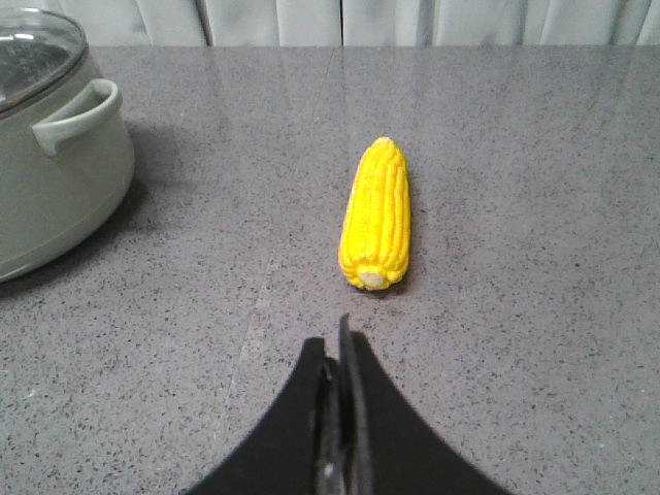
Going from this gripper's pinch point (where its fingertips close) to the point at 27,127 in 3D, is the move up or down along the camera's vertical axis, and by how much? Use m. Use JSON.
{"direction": "up", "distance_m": 0.104}

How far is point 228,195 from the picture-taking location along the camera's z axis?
1.567 ft

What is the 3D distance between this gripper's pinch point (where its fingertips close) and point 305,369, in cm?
2.3

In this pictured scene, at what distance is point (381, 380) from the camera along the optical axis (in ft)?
0.300

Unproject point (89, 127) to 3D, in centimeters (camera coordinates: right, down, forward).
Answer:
(-16.3, -7.4, 35.0)

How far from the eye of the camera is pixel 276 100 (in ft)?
2.002

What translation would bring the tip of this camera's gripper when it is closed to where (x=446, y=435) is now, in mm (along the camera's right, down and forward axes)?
(66, 84, 180)

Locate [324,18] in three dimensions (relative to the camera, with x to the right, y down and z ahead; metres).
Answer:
(-0.004, -0.297, 0.698)

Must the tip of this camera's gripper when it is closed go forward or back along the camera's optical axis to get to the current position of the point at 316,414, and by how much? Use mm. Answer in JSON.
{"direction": "back", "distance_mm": 36}

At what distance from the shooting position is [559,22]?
663 mm

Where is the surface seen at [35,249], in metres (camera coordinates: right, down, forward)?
(-0.216, 0.010, 0.380)

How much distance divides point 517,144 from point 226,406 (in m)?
0.376

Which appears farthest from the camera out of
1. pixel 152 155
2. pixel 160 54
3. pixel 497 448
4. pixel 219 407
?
pixel 160 54

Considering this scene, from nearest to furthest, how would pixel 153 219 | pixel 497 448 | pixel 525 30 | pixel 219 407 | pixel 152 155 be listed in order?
pixel 497 448 → pixel 219 407 → pixel 153 219 → pixel 152 155 → pixel 525 30

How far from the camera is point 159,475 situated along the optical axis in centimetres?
28.9

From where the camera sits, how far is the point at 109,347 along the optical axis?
356 millimetres

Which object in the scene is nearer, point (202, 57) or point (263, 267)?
point (263, 267)

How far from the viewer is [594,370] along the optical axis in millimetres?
322

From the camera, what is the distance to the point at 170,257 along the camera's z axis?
0.419 meters

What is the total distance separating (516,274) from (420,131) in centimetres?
21.6

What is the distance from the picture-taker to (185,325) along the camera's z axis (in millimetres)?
366

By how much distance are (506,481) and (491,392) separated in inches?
2.07

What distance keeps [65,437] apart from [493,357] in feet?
0.888

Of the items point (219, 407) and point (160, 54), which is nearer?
point (219, 407)

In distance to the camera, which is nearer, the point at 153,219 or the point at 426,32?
the point at 153,219

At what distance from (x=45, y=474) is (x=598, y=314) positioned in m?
0.363

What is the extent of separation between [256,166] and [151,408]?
0.863 feet
